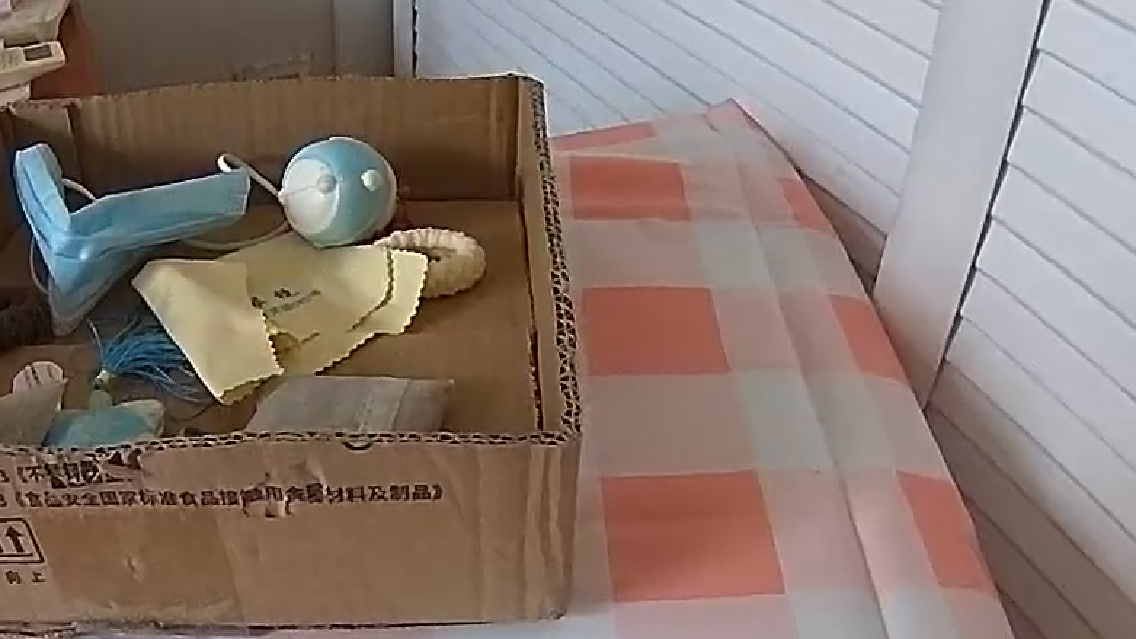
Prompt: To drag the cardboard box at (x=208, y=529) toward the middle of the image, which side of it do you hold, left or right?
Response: right

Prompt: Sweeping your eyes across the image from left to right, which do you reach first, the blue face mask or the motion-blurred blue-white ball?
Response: the blue face mask

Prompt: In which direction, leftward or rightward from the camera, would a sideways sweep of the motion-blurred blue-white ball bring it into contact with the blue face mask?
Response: leftward

